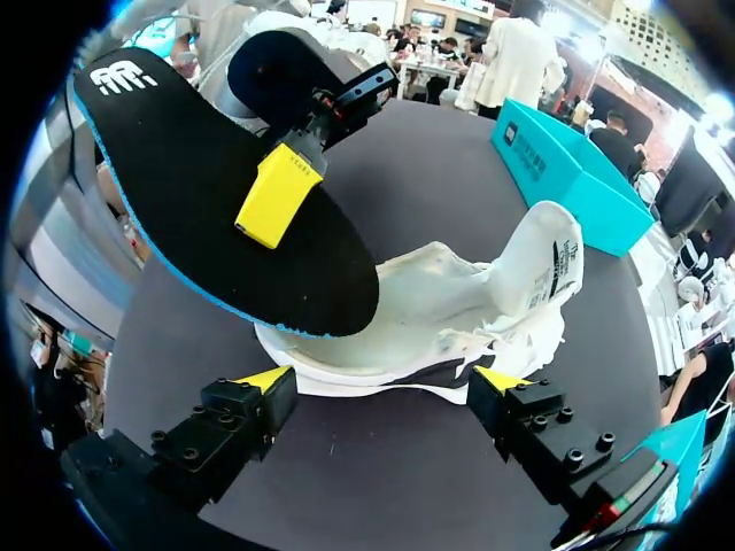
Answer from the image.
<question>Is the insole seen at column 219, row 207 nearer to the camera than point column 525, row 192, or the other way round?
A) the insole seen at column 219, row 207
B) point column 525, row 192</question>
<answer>A)</answer>
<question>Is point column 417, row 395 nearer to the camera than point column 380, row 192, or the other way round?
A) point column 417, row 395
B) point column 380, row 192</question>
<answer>A)</answer>
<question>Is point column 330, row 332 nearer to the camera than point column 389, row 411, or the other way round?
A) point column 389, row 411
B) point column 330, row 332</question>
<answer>B)</answer>
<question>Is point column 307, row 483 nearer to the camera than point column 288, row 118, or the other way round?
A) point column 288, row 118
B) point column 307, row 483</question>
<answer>A)</answer>
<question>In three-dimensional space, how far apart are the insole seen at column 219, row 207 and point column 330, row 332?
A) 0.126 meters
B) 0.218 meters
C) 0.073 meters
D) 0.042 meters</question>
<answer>C)</answer>
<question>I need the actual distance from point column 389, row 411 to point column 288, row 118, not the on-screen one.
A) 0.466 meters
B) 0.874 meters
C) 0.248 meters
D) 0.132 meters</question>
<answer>C)</answer>
